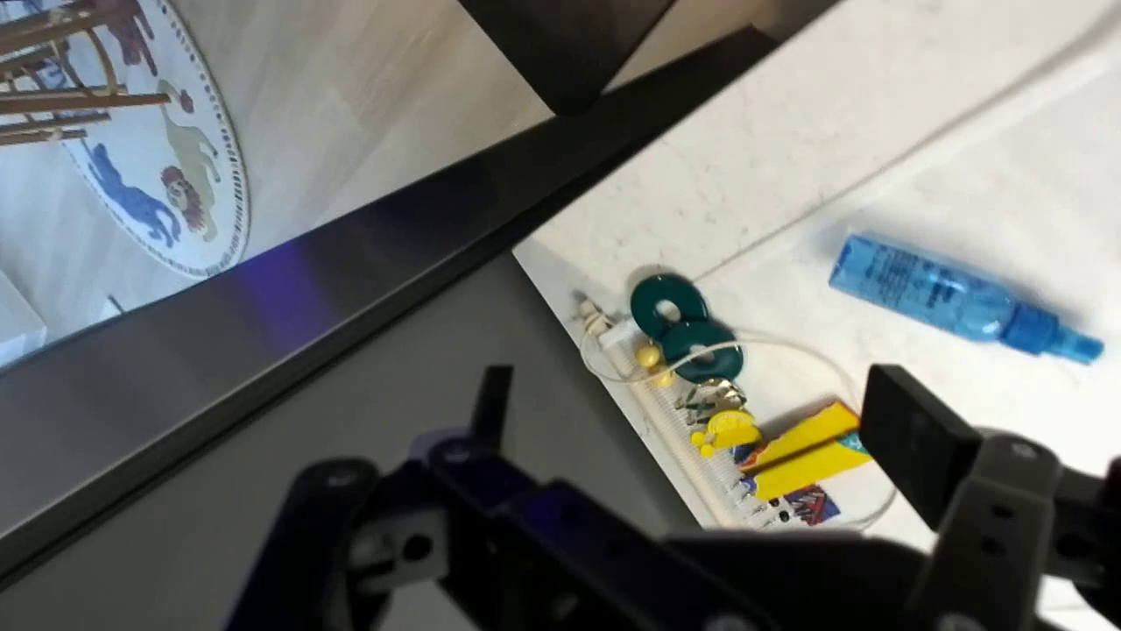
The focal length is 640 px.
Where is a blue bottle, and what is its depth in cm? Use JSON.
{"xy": [905, 281], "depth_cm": 33.4}
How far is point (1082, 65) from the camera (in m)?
0.275
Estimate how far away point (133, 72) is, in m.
2.449
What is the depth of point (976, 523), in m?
0.089
